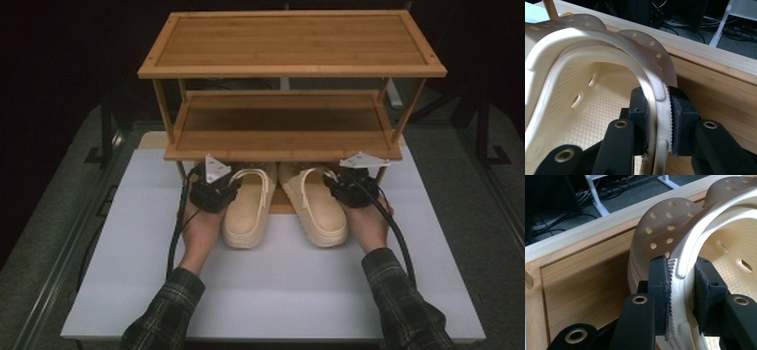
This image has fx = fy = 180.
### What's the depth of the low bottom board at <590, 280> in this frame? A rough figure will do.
~24 cm

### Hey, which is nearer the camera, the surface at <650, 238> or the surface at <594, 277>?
the surface at <650, 238>

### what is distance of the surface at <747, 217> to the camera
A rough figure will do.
~11 cm

